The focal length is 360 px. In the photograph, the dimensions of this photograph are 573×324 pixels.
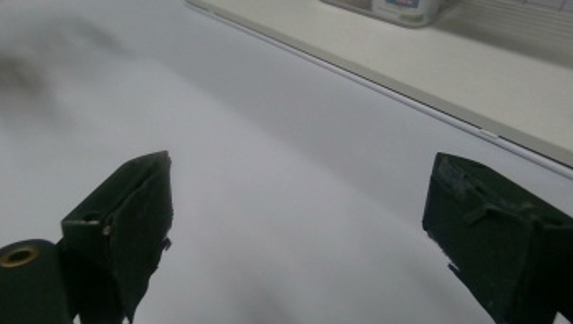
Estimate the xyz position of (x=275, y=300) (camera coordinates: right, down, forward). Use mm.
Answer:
(-5, 62, 161)

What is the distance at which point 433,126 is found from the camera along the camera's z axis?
9.22 inches

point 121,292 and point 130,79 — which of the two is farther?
point 130,79

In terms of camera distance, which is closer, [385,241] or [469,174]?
[469,174]

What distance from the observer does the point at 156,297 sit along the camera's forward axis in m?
0.164

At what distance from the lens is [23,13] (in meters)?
0.412

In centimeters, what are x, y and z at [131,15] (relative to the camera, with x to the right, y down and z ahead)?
(-17.5, -16.6, 38.8)

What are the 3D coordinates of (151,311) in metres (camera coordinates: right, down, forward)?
(-0.062, 0.069, 0.159)

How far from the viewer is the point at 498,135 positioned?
0.713 feet

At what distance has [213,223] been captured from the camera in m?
0.191

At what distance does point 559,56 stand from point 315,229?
8.36 inches

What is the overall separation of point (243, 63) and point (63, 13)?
26.8cm

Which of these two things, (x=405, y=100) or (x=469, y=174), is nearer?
(x=469, y=174)

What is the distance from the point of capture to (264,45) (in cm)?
32.2

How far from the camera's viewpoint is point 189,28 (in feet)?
1.163

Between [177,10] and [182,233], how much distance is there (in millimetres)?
296

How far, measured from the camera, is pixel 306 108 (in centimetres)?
25.4

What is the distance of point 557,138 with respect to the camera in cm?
20.2

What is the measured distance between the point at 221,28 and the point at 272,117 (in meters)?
0.152

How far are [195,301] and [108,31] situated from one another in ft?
1.055

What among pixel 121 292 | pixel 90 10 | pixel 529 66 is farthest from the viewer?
pixel 90 10

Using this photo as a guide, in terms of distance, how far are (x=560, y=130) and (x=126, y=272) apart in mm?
232

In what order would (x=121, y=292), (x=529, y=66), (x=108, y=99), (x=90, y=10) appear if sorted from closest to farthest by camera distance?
(x=121, y=292) → (x=529, y=66) → (x=108, y=99) → (x=90, y=10)
